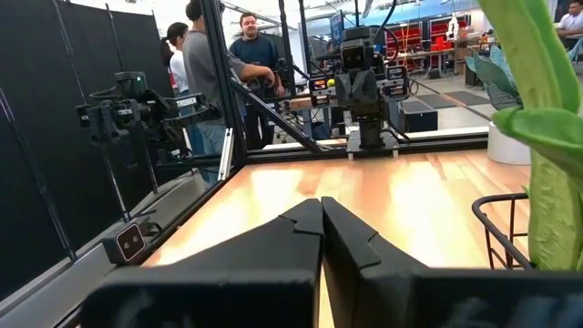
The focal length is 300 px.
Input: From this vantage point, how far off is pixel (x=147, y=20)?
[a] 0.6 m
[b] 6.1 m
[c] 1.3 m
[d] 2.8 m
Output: d
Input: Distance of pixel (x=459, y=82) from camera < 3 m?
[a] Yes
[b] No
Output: b
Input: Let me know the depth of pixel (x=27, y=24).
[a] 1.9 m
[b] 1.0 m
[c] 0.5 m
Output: a
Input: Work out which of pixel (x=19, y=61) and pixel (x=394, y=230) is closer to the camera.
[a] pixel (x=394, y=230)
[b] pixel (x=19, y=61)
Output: a
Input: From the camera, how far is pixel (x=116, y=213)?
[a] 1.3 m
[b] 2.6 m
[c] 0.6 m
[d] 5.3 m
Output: b
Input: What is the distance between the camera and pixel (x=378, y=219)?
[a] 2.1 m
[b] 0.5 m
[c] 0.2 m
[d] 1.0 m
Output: b
